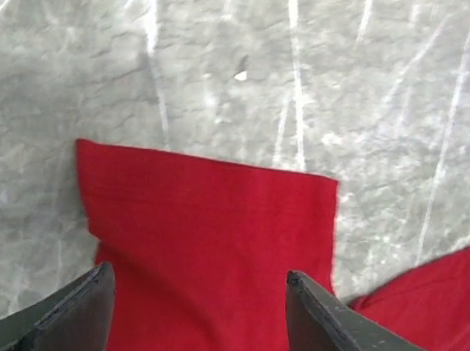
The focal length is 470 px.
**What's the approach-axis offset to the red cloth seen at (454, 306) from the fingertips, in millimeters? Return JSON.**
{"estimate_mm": 151}

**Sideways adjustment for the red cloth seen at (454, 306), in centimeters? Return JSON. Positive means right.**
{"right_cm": 24}

